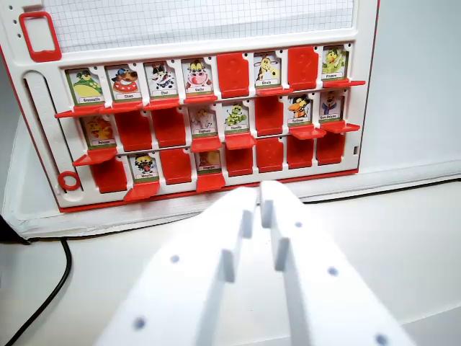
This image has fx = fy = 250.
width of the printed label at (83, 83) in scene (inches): 1.0
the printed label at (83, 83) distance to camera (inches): 8.5
